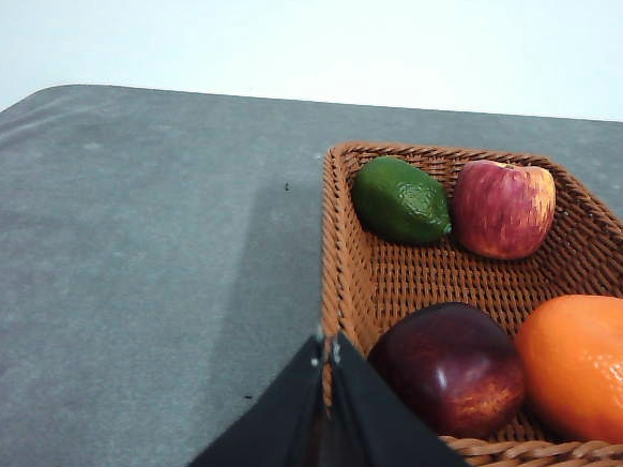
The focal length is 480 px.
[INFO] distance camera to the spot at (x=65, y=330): 29.4 cm.
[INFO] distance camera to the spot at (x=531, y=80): 68.3 cm.
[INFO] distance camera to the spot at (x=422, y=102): 70.5 cm.
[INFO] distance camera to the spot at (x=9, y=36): 67.6 cm.
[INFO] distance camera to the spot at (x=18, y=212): 40.3 cm.
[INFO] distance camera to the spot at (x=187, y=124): 60.2 cm.
